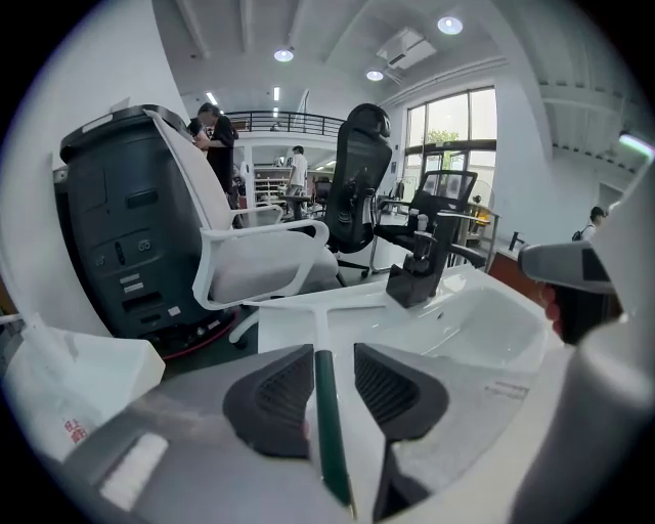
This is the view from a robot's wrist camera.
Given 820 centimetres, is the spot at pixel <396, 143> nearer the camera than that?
yes
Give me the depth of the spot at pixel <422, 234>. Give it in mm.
234 millimetres
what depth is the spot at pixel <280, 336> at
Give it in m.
0.210 metres
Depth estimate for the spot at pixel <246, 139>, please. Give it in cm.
370.5 centimetres
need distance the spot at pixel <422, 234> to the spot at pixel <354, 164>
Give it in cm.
64.0 centimetres
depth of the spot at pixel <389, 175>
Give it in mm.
4830 millimetres
